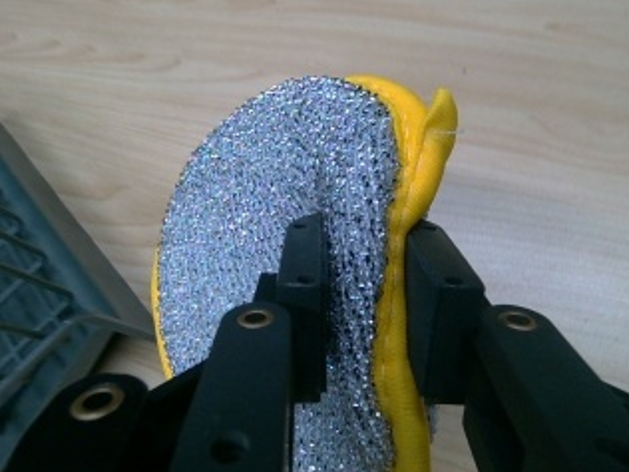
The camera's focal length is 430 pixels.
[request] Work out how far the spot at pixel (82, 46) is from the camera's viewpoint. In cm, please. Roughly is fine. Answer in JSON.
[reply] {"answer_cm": 33}
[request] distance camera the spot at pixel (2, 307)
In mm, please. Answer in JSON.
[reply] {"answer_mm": 202}
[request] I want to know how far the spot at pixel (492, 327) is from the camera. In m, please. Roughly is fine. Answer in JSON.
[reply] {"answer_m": 0.07}
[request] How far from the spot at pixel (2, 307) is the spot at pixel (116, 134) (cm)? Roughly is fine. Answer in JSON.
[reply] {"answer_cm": 13}
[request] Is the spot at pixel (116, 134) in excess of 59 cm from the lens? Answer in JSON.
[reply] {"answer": false}
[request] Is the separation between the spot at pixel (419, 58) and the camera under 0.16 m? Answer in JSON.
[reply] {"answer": false}
